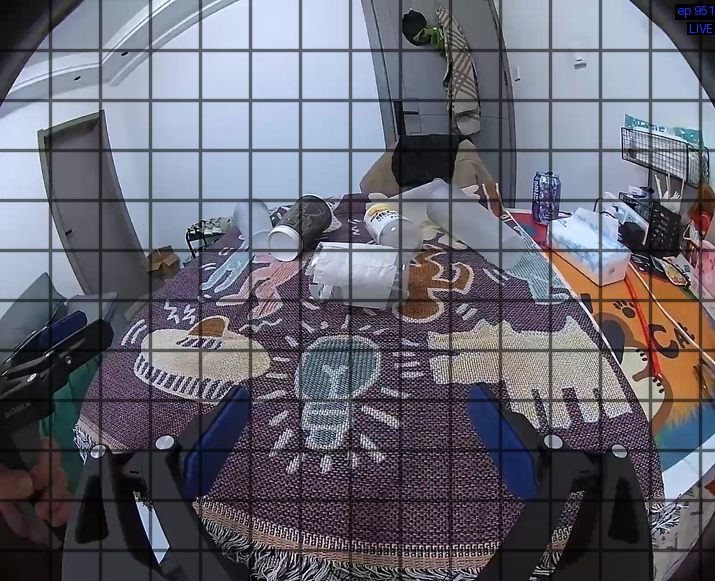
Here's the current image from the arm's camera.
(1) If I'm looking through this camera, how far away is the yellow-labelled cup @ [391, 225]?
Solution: 37.4 cm.
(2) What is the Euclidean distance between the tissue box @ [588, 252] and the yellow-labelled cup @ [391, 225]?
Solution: 30.5 cm or so.
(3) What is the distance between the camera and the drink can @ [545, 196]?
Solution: Maybe 43.6 cm.
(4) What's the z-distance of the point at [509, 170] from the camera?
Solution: Approximately 150.4 cm.
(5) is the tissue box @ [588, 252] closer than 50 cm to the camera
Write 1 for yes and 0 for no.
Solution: 1
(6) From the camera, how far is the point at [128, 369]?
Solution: It's roughly 27.1 cm from the lens.
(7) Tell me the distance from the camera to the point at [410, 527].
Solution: 12.9 cm or so.
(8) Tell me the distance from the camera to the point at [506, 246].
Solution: The camera is 32.4 cm from the point at [506, 246].
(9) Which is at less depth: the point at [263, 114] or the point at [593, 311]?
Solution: Pretty sure it's the point at [593, 311].
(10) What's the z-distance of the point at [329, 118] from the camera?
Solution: Close to 149.7 cm.
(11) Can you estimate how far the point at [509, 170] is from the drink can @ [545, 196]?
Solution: My estimate is 143.4 cm.
